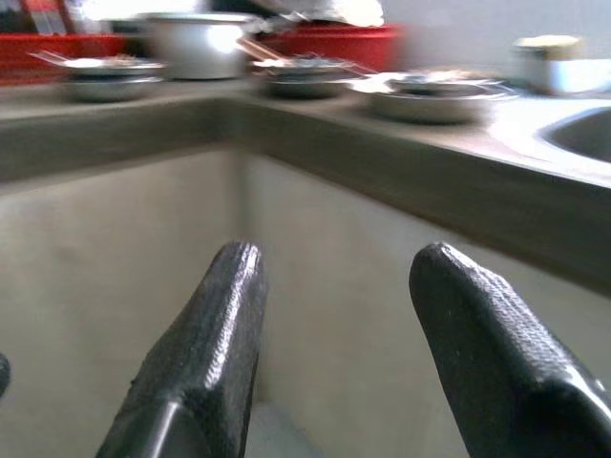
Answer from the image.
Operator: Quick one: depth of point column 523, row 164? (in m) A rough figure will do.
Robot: Approx. 0.33 metres.
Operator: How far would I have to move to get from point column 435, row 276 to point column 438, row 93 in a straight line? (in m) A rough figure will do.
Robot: Approx. 0.41 metres.
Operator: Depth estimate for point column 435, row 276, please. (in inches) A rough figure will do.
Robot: Approx. 4 inches.
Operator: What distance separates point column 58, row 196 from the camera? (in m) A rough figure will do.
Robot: Approx. 0.53 metres.
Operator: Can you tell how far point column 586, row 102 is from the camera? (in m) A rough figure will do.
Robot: Approx. 0.61 metres.
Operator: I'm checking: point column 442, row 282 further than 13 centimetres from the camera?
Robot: No.
